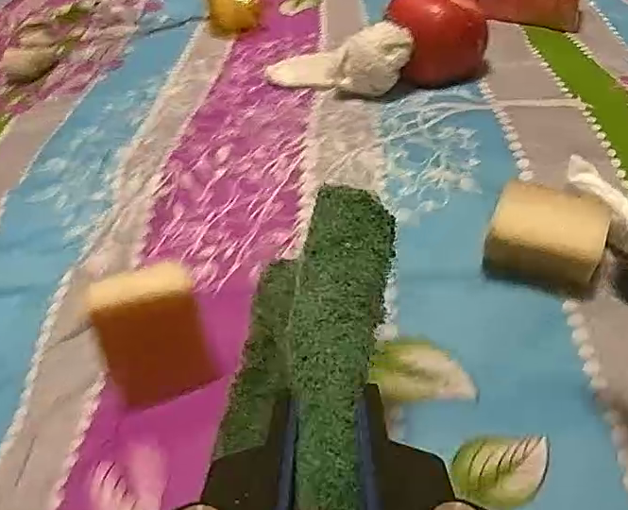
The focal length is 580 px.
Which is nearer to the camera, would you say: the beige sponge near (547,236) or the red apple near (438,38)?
the beige sponge
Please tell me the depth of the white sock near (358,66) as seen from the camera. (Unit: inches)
approx. 14.1 in
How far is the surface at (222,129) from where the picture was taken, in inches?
approx. 13.6 in
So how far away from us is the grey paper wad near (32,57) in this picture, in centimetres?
approx. 47.5 cm
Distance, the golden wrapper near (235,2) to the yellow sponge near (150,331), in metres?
approx. 0.376 m
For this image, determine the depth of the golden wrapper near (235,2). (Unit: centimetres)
approx. 47.5 cm
